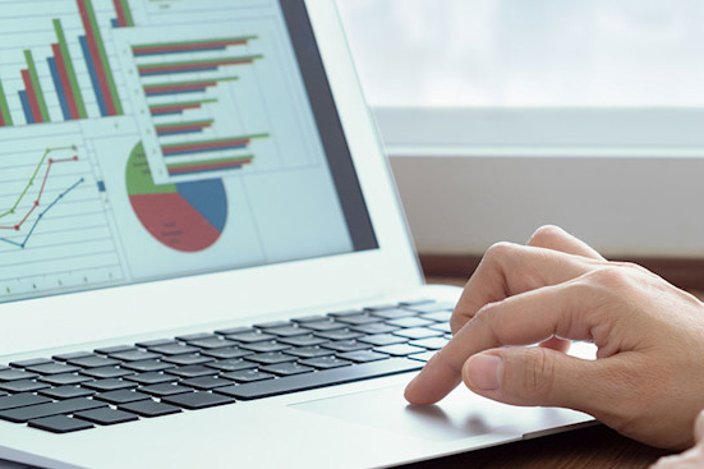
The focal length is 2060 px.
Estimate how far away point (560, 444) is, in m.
0.770
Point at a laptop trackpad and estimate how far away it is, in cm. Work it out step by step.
Position in the image: (428, 419)
Edge pixels: (291, 407), (541, 423)
Apparent size = √((541 - 291)² + (423 - 407)²) = 251 px
Actual size ≈ 9.4 cm
Distance from the camera = focal length · actual size / apparent size = 2060 · 9.4 / 251 = 77.1 cm
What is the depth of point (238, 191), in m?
0.975
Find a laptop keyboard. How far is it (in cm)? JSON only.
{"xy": [189, 369], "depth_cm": 82.4}
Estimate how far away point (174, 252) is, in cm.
94.4
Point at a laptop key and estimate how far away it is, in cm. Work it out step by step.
Position in the image: (320, 380)
Edge pixels: (219, 392), (418, 363)
Apparent size = √((418 - 219)² + (392 - 363)²) = 201 px
Actual size ≈ 7.9 cm
Distance from the camera = focal length · actual size / apparent size = 2060 · 7.9 / 201 = 81.0 cm
